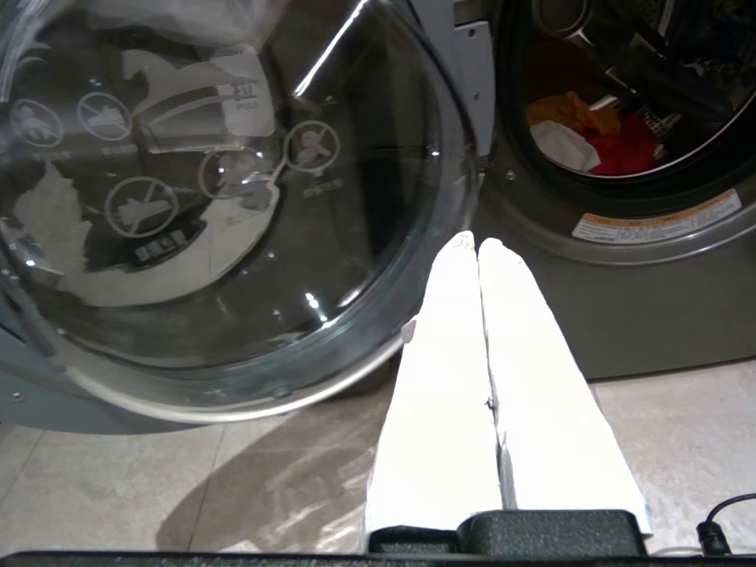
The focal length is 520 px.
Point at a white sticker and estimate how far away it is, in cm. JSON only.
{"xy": [598, 229], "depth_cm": 73.5}
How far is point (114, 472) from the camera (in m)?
0.858
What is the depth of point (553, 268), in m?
0.739
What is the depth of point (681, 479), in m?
0.793
